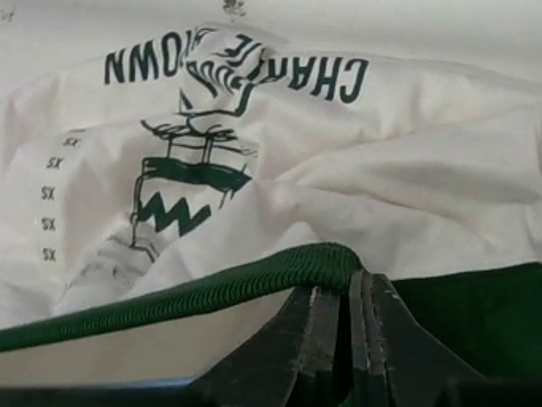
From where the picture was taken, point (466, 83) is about 32 centimetres away.
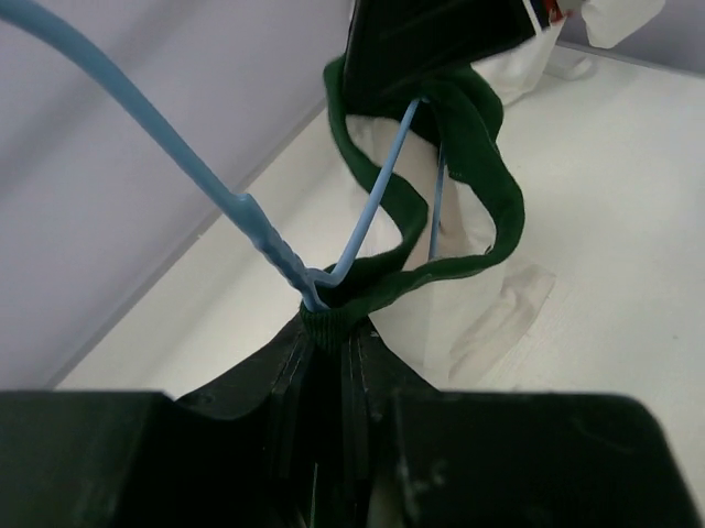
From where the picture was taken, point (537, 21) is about 15 centimetres away.
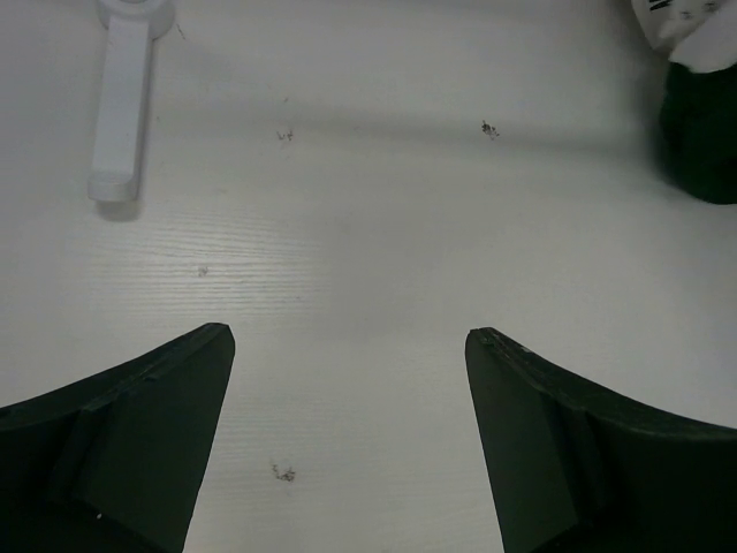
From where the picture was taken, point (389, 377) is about 35 centimetres away.
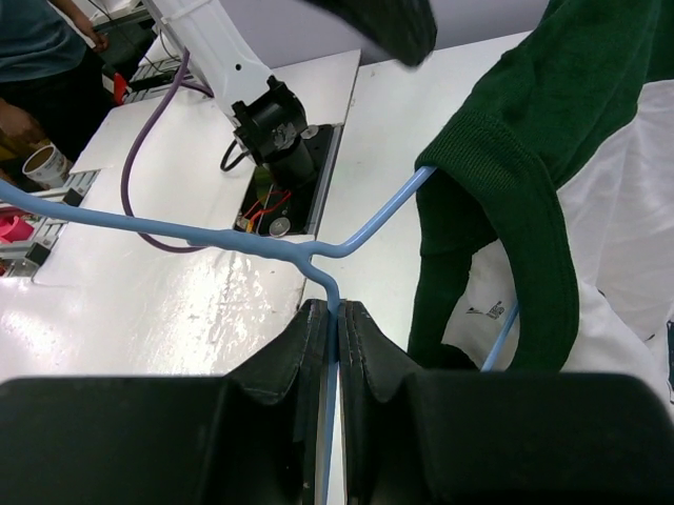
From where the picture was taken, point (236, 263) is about 53 centimetres away.
